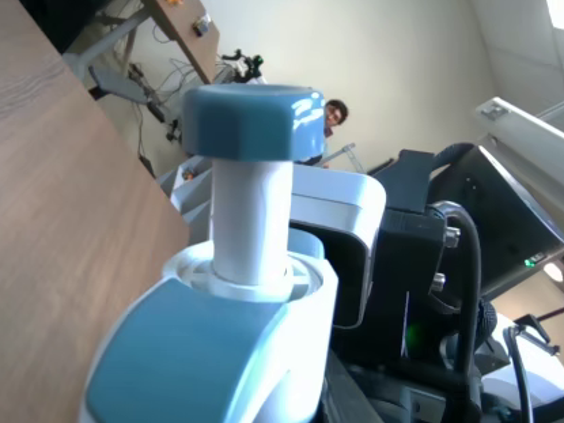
Operator: What's the z-distance of the pipette at (237, 238) from the camera?
Robot: 2.8 in
Operator: What's the z-distance of the point at (435, 11) from the camera?
Robot: 150.2 in
Operator: the depth at the point at (330, 75)?
Robot: 151.6 in
